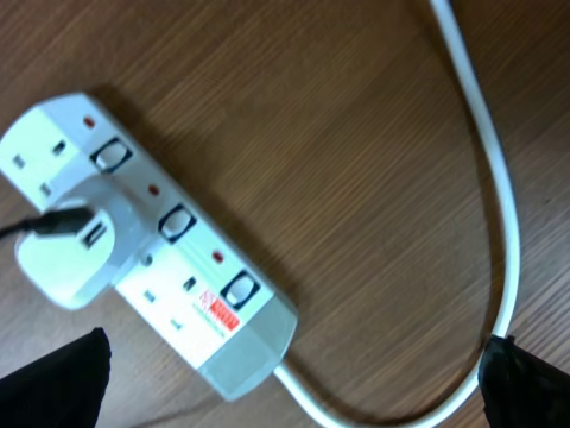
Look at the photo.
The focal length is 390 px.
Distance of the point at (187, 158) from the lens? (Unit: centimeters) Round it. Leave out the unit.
25
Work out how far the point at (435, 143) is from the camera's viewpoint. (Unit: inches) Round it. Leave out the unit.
9
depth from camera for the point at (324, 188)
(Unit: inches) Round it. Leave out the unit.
10
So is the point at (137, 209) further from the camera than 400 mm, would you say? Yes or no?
no
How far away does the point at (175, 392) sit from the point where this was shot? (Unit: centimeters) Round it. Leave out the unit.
26
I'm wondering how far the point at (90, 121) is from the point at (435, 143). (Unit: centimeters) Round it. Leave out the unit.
21
